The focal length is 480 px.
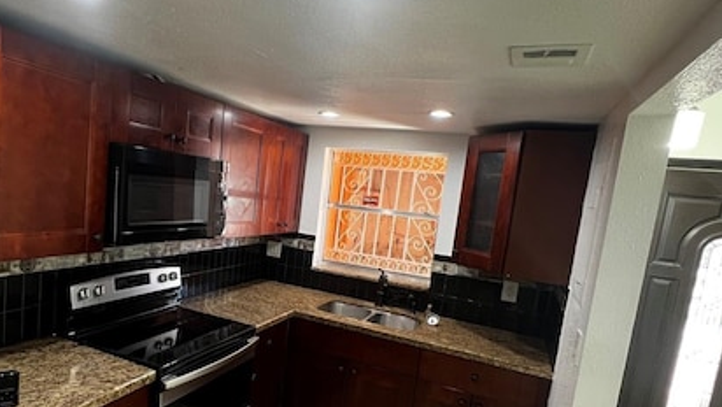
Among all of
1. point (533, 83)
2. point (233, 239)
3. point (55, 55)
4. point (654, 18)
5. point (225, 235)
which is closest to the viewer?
point (654, 18)

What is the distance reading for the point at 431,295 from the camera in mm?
3211

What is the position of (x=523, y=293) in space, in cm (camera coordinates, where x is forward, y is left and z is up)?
(301, -95, -56)

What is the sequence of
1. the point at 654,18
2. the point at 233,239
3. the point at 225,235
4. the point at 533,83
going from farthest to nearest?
1. the point at 233,239
2. the point at 225,235
3. the point at 533,83
4. the point at 654,18

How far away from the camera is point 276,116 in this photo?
3.11 m

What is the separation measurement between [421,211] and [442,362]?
115 centimetres

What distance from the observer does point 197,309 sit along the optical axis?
8.39 ft

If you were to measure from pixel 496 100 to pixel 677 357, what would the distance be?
1663mm

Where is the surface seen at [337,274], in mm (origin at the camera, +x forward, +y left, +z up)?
(3439, 190, -522)

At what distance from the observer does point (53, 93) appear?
5.10 ft

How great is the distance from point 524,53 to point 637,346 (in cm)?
189

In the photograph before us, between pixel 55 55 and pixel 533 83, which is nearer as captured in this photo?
pixel 55 55

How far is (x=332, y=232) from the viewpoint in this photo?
3626mm

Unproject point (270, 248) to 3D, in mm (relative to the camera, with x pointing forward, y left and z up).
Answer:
(3622, 717, -352)

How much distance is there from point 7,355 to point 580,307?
2251 millimetres

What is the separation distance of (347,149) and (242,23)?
6.94ft

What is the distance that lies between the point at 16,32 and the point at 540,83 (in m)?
1.79

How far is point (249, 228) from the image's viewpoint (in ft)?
9.45

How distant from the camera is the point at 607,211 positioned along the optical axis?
1.83 m

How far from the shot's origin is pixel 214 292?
3.02 meters

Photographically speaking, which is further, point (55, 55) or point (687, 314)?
point (687, 314)

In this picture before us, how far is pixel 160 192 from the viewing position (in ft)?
6.59

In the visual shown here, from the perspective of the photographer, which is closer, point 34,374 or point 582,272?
point 34,374
